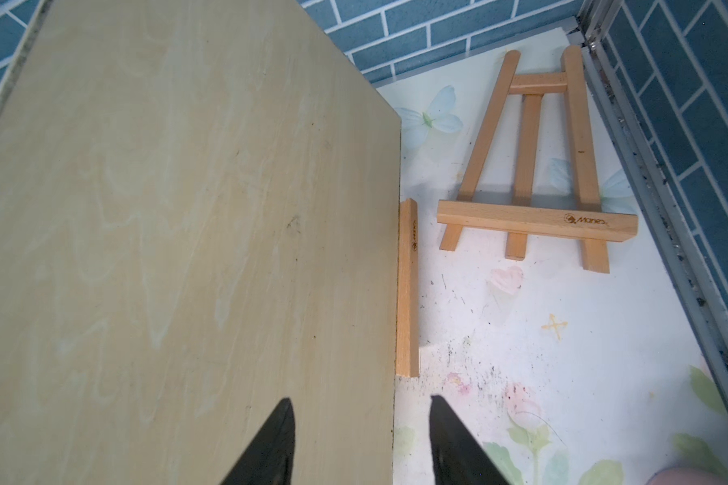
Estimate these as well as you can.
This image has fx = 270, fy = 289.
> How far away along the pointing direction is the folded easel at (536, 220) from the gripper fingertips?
22.5 centimeters
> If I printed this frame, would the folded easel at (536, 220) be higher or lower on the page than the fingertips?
higher
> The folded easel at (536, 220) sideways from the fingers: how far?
right by 19.9 centimeters
